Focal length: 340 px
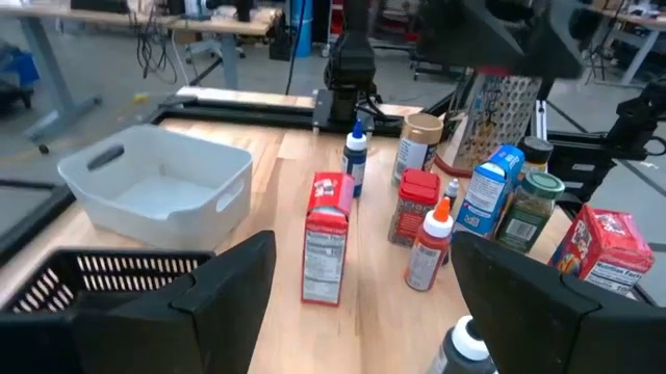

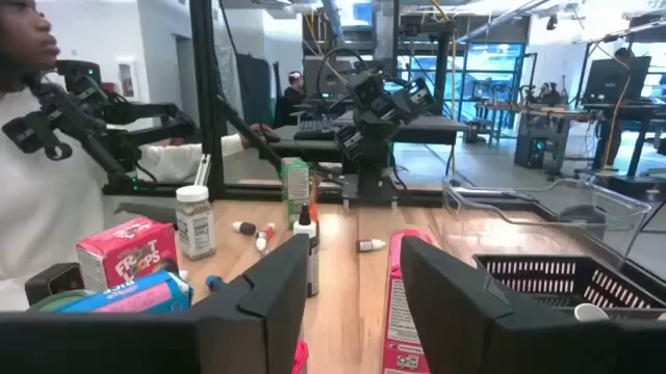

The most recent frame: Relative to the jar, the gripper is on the right.
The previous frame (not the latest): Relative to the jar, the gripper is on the left.
